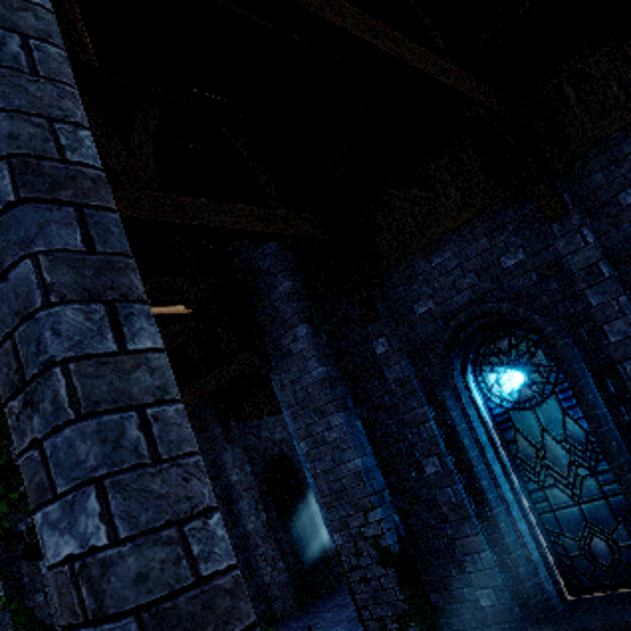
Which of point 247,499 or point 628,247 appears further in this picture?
point 247,499

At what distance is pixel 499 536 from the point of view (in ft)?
29.8

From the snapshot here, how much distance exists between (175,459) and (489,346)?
8.01 meters

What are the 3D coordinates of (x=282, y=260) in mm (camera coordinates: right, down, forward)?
(-613, -894, 10801)

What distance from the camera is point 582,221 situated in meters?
8.35

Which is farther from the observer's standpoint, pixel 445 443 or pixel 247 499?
pixel 247 499

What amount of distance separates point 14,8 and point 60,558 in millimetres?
2129

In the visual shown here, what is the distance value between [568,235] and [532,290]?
820 mm

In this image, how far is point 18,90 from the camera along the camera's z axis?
2.32 m

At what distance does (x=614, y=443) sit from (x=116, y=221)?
7308 mm

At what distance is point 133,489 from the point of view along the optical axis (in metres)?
1.91

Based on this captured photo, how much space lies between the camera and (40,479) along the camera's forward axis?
6.57ft

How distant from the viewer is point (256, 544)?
1827 centimetres

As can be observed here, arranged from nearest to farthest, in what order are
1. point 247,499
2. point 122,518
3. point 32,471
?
1. point 122,518
2. point 32,471
3. point 247,499

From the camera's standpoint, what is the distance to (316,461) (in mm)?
10309

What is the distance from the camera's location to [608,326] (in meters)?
8.19

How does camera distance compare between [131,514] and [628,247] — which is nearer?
[131,514]

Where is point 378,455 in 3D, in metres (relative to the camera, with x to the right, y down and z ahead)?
(0.94, 2.26, 10.21)

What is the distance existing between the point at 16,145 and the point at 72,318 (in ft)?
2.28

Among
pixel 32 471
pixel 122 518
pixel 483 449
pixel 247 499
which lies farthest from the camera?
pixel 247 499

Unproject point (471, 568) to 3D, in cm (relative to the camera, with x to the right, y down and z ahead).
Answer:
(217, 365, 925)

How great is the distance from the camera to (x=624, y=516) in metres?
8.53

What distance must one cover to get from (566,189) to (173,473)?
7.63 meters
